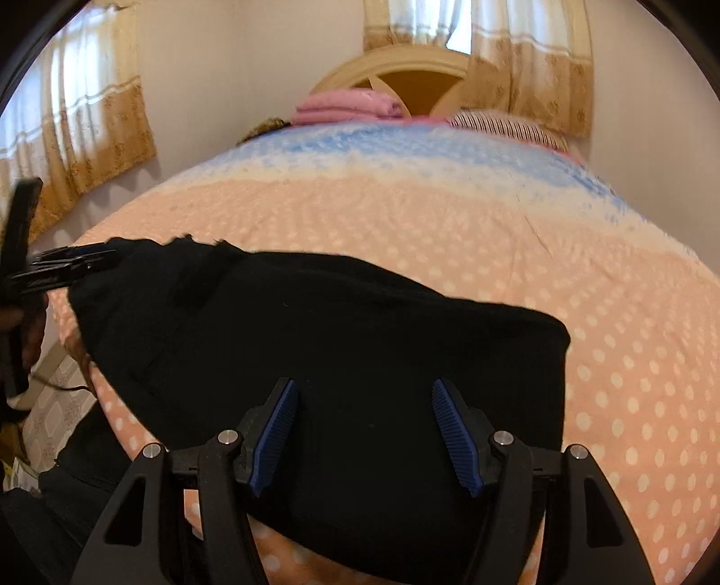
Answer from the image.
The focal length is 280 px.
[request] I want to know how far the folded pink blanket is from the camera. I need it in mm. Roughly is fine. Leave out the unit.
[reply] 1210
[request] Report the depth value at the surface at (460, 109). I need it in mm. Roughly is fine. Leave out the unit.
[reply] 1315
[request] Camera distance of the surface at (374, 377) (mm)? Roughly is fine. Leave out the unit.
[reply] 117
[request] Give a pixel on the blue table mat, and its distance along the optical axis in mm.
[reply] no blue table mat in this image
[request] I need the actual distance from the striped pillow located at (509, 128) to the surface at (479, 248), not the on-screen one. I need it in mm. Roughly is fine. Leave out the unit.
[reply] 1420
